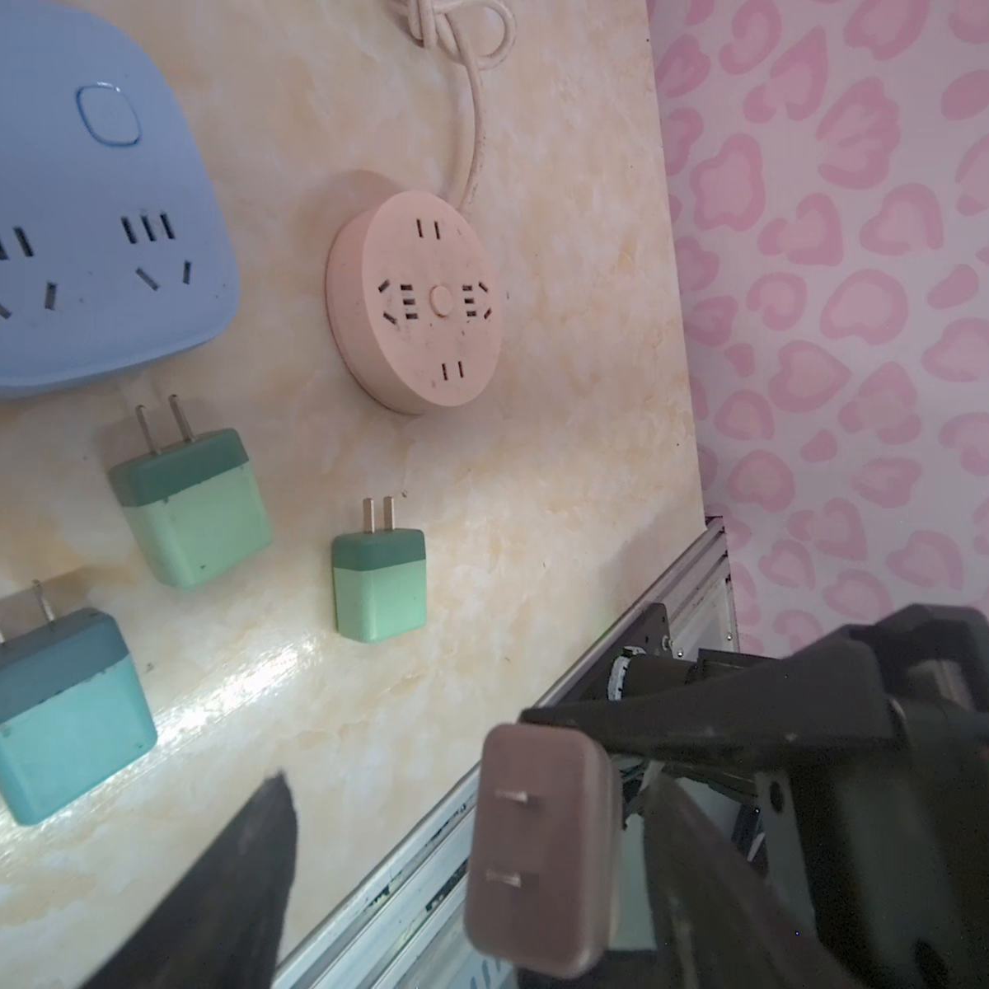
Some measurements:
<question>For someone facing the lens head-on, which arm, left or right, would have to reach across their body to touch the teal plug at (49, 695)?
[A] right [B] left</question>
<answer>B</answer>
<question>Which way should the gripper drift, left or right, to bump into the white adapter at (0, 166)?
[A] right [B] left</question>
<answer>B</answer>
<question>Sweeping a ruler's edge bottom-to-top across the picture, which object does it meet first, the white adapter or the teal plug?
[A] the teal plug [B] the white adapter</question>
<answer>A</answer>
